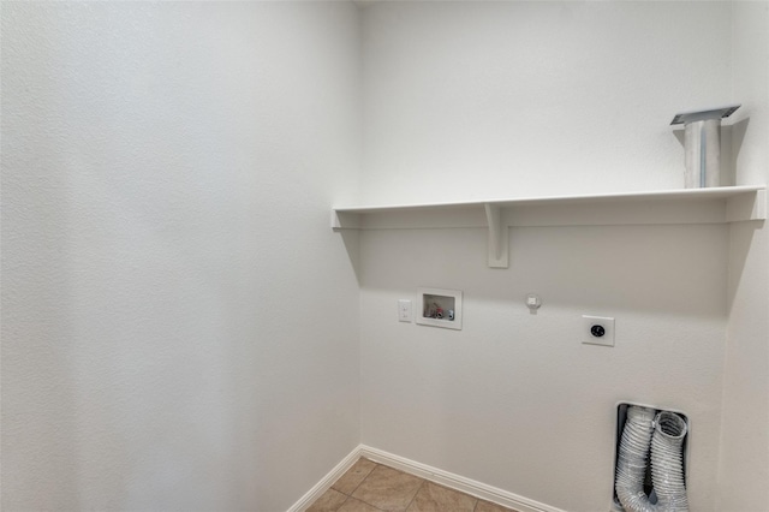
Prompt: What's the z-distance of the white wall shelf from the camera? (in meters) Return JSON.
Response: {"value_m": 1.6}

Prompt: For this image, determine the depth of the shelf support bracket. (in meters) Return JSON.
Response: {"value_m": 1.7}

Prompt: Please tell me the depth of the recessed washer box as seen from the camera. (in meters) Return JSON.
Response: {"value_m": 1.9}

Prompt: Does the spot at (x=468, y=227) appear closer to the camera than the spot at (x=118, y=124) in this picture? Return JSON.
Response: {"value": false}

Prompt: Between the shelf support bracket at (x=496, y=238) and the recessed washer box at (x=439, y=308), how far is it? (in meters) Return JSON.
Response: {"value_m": 0.4}

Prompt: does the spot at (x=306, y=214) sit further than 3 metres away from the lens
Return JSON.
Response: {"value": false}

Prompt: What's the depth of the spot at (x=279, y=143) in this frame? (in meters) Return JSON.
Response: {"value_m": 1.6}

